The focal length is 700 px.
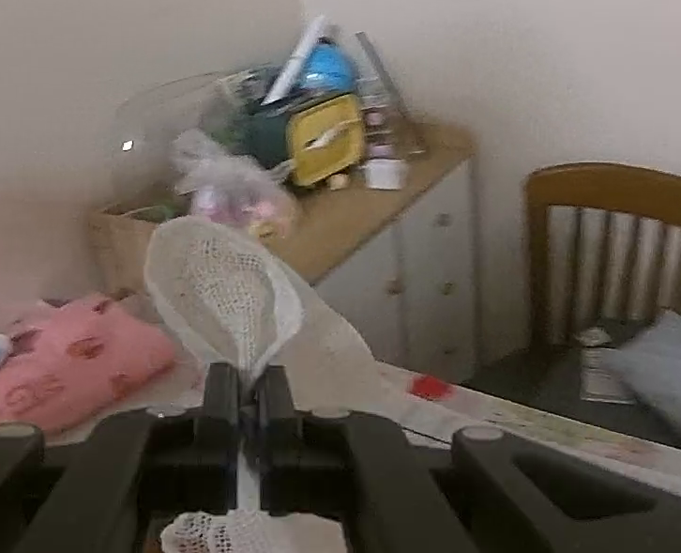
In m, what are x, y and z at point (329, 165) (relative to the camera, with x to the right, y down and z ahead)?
(-0.017, -0.182, 1.145)

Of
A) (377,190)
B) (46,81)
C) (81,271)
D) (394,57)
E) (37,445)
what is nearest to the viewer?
(37,445)

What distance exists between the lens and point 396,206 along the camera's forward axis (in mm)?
1074

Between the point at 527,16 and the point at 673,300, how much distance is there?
0.54 meters

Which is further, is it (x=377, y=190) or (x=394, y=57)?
(x=394, y=57)

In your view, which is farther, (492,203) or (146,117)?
(492,203)

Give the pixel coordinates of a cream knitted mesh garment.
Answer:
(227, 296)

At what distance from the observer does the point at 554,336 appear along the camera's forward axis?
1312 millimetres

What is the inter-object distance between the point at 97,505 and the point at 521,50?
1203mm

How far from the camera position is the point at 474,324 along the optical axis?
4.672 feet

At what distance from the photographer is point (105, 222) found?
3.164 feet

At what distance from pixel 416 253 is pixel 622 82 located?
17.93 inches

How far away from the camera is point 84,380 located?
2.448 feet

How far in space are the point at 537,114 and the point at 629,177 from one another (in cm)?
21.7

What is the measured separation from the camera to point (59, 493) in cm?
7.2

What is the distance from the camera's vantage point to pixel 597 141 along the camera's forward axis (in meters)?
1.15

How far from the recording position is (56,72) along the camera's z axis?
90.8 centimetres

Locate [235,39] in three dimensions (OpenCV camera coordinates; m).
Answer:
(-0.184, -0.426, 1.201)
